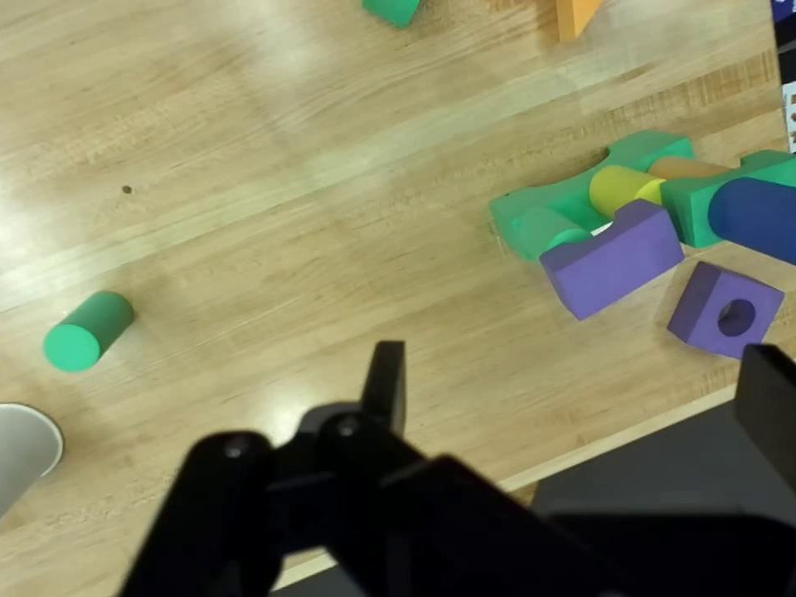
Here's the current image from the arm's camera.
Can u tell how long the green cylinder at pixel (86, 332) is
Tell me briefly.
I'd say 7.7 cm.
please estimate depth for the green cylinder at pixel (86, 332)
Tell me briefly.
Somewhere near 43.0 cm.
